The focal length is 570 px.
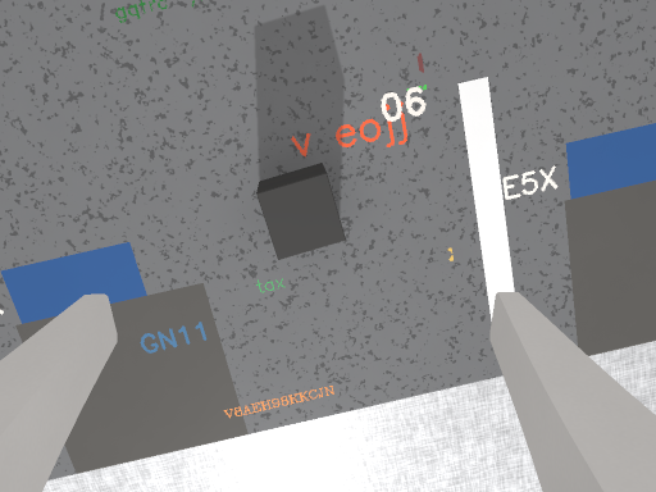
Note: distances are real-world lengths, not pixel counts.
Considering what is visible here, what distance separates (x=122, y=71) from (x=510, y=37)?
238mm

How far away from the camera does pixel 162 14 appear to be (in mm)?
333

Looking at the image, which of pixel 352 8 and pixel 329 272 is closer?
pixel 352 8

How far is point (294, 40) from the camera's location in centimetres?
34.2

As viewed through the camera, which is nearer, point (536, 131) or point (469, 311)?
point (536, 131)

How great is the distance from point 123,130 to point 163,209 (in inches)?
2.14

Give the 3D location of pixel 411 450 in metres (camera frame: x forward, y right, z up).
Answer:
(1.493, 0.221, -0.539)

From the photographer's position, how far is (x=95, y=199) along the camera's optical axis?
36.0 cm

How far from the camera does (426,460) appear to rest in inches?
59.27

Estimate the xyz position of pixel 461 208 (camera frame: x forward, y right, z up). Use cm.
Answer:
(38.0, 9.0, 2.5)

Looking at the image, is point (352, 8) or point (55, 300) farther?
point (55, 300)

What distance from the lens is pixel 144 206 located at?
364 millimetres

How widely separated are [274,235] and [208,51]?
118 mm

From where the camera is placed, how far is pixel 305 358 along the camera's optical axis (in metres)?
0.402

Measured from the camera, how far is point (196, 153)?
0.357 m

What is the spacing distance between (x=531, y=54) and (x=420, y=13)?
0.075 meters

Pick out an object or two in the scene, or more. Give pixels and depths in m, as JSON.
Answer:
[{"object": "cube", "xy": [300, 212], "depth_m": 0.329}]

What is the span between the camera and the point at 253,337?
39.5cm
